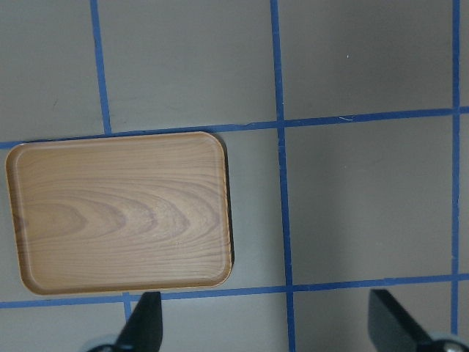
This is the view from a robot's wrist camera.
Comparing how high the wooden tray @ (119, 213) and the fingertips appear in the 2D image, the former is higher.
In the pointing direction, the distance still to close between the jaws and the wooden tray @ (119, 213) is 330 millimetres.
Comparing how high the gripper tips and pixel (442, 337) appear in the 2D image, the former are higher.
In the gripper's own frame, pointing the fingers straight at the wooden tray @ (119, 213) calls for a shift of 184 millimetres left and 32 millimetres down.
